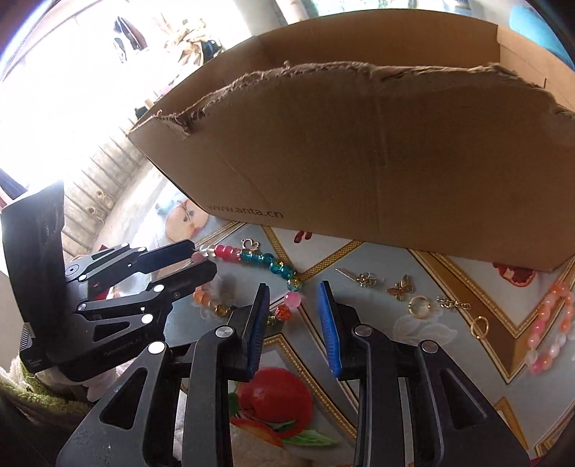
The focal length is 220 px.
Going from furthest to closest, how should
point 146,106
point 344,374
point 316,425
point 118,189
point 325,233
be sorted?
point 118,189 > point 146,106 > point 325,233 > point 316,425 > point 344,374

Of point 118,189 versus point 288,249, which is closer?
point 288,249

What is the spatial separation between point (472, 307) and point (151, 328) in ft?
0.652

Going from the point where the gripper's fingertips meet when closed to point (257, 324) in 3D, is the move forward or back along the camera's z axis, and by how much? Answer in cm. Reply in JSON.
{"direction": "back", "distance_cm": 3.7}

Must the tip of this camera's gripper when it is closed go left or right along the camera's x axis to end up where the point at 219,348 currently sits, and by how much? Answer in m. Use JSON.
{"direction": "left", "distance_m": 0.029}

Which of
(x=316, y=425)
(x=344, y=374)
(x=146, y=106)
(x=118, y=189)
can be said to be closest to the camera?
(x=344, y=374)

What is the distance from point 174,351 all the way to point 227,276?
0.097 meters

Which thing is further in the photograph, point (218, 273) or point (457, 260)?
point (218, 273)

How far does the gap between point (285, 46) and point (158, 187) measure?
5.154 feet

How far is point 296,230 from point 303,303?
5.6cm

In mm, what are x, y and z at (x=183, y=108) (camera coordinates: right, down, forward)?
(-91, -106, 144)

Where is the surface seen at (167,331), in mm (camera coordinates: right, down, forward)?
(-112, 84, 159)

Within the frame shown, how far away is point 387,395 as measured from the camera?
0.046 m

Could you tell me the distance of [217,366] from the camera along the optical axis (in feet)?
0.205

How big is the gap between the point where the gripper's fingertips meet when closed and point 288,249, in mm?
42

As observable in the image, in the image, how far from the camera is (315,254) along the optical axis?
151 millimetres

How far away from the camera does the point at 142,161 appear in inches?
73.02

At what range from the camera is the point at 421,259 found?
0.397ft

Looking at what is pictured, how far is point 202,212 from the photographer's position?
0.714ft

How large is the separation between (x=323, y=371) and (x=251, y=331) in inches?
2.21

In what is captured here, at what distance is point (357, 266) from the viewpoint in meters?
0.135

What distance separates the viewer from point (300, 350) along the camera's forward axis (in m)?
0.120

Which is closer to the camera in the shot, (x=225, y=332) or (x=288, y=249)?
(x=225, y=332)

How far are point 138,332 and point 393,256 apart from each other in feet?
0.558

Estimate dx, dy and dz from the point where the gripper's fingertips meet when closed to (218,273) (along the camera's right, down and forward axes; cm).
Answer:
(-6.3, -0.6, 4.2)

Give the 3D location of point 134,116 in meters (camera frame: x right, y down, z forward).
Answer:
(-1.643, -1.229, 1.577)

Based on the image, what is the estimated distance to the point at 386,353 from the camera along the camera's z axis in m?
0.061
